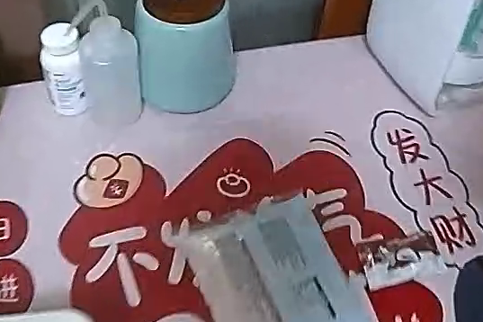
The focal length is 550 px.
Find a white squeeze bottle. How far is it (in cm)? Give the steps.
Position in the image: (107, 50)
Endpoints: (82, 72), (138, 68)
Size in the image = sqrt((138 - 82)^2 + (72 - 68)^2) = 56 px
Physical size: about 5.7 cm
Distance from the camera = focal length * physical size / size in the image = 550 * 5.7 / 56 = 56.0 cm
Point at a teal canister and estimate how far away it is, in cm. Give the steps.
Position in the image: (182, 10)
Endpoints: (139, 45), (229, 34)
Size in the image = sqrt((229 - 139)^2 + (45 - 34)^2) = 91 px
Physical size: about 9.4 cm
Distance from the camera = focal length * physical size / size in the image = 550 * 9.4 / 91 = 56.8 cm
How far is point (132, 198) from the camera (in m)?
0.54
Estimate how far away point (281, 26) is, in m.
0.75
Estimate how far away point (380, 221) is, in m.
0.53
